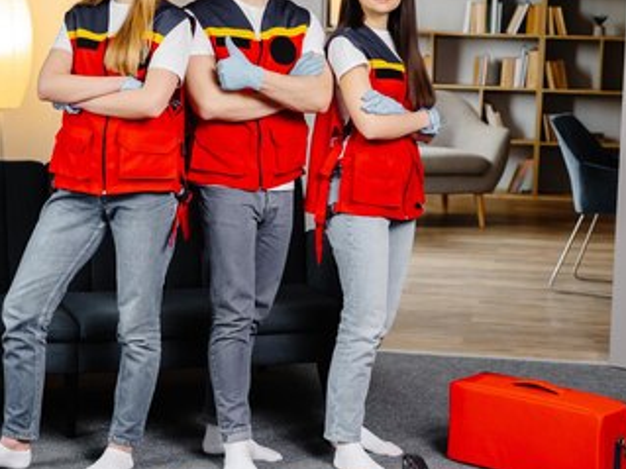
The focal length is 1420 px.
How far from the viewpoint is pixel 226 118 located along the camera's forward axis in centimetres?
362

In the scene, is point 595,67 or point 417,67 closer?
point 417,67

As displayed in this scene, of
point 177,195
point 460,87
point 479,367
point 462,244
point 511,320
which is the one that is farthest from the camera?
point 460,87

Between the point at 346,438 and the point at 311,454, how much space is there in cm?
23

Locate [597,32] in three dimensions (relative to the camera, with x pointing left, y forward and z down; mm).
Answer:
(-2004, 10094, -1425)

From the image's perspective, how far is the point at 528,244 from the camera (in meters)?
8.44

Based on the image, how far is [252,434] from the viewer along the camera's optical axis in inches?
163

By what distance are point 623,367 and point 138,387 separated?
7.49 feet

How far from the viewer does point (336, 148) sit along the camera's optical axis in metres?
3.78

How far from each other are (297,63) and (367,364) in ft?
2.73

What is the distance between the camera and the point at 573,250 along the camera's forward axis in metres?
8.33

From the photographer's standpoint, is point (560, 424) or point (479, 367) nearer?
point (560, 424)

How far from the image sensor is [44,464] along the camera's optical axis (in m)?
3.87

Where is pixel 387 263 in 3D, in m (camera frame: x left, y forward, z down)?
(-0.20, 3.84, 0.08)

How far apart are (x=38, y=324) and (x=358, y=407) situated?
889mm

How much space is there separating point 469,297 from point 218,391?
123 inches

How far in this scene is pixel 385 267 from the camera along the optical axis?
3.81 m

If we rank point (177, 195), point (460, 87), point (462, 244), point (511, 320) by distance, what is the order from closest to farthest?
point (177, 195) → point (511, 320) → point (462, 244) → point (460, 87)

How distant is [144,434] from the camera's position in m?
4.19

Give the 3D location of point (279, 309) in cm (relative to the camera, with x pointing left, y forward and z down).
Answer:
(10, 428, 22)

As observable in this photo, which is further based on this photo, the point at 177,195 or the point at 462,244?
the point at 462,244

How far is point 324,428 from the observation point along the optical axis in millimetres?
4153

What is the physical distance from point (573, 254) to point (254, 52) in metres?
4.86
